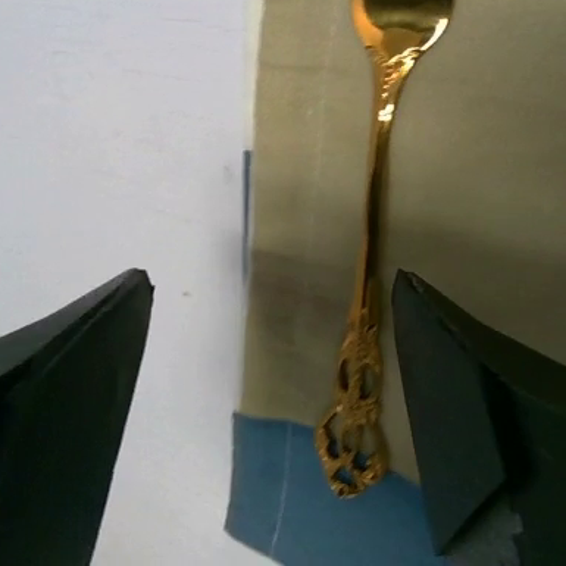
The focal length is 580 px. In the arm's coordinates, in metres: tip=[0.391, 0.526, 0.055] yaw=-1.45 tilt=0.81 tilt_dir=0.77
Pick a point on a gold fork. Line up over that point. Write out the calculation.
Gold fork: pixel (371, 227)
Where the gripper would land: (325, 256)
Offset right in the picture ≈ 0.014 m
Offset up in the picture ≈ 0.011 m
Picture right, in the arm's axes = (cos(yaw), sin(yaw)) = (cos(-1.45), sin(-1.45)) = (0.121, -0.993)
Picture up, in the arm's axes = (-sin(yaw), cos(yaw)) = (0.993, 0.121)
Move = offset right × picture right + offset up × picture up = 0.014 × (0.121, -0.993) + 0.011 × (0.993, 0.121) = (0.013, -0.013) m
New position = tip + move = (0.391, 0.526) + (0.013, -0.013) = (0.404, 0.513) m
Distance to move = √(0.013² + (-0.013)²) = 0.018 m
Lined up to begin with (within 0.02 m)? 0.018 < 0.02, so yes
